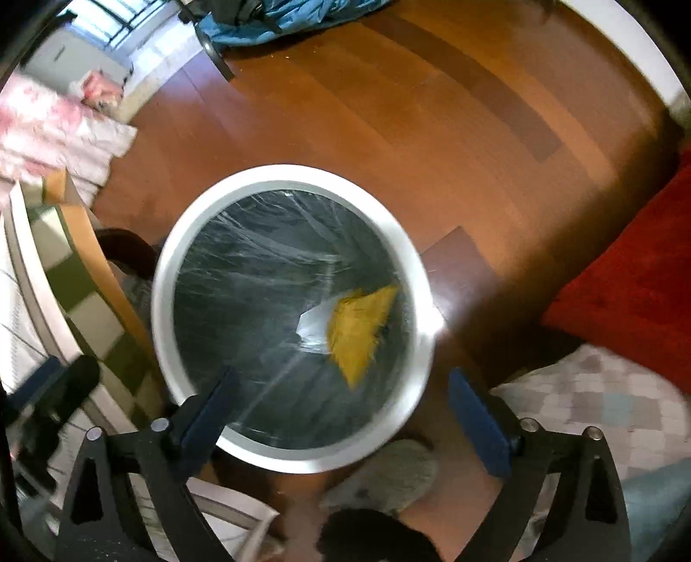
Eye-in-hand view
does point <237, 179> sit closer to the lens than the wooden floor at <432, 129> does
Yes or no? (Use 'can't see it' if it's out of view.) Answer: Yes.
